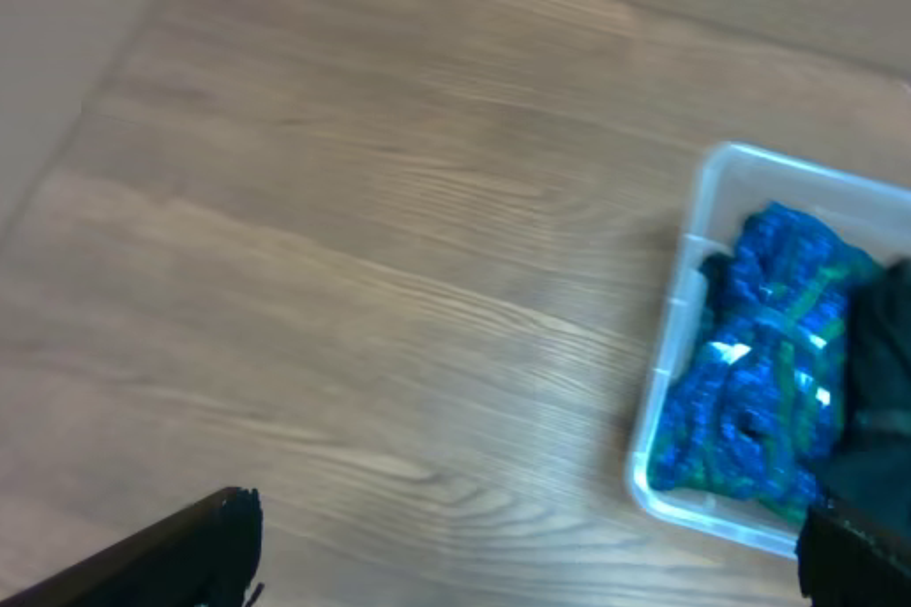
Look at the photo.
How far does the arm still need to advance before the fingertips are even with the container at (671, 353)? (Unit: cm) 26.4 centimeters
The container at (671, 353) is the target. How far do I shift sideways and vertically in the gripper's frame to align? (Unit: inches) 3.6 inches right / 4.6 inches down
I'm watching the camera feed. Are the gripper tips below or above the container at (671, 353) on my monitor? below
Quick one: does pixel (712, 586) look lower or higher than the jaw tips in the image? lower
